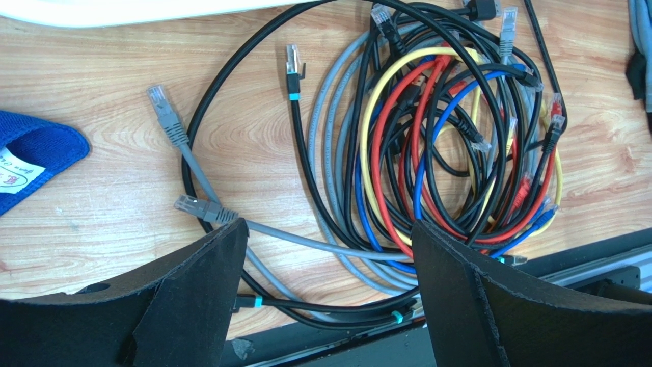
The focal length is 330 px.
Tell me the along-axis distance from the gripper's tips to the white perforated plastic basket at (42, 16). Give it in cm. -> 7.4 cm
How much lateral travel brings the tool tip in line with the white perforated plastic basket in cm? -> 13.2 cm left
